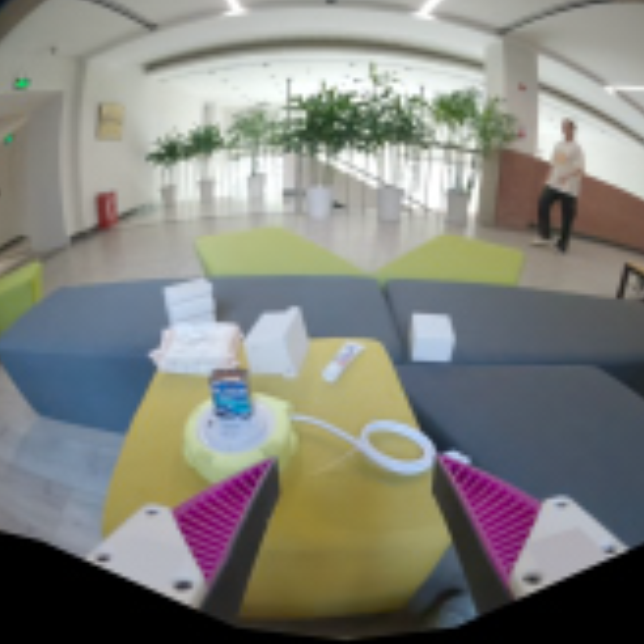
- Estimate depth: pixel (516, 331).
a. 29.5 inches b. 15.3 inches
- a. 29.5 inches
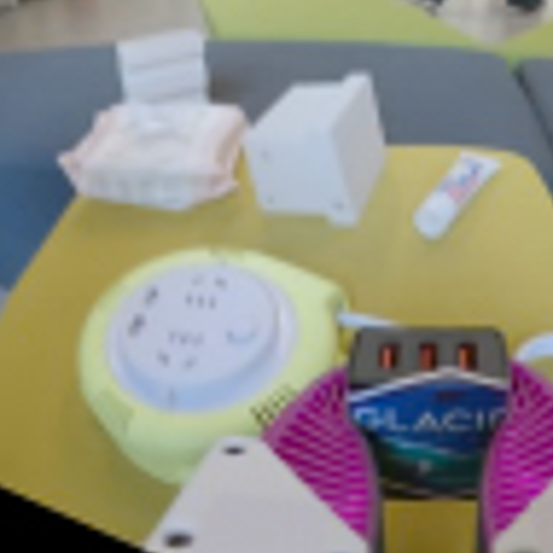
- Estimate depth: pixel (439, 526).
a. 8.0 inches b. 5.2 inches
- a. 8.0 inches
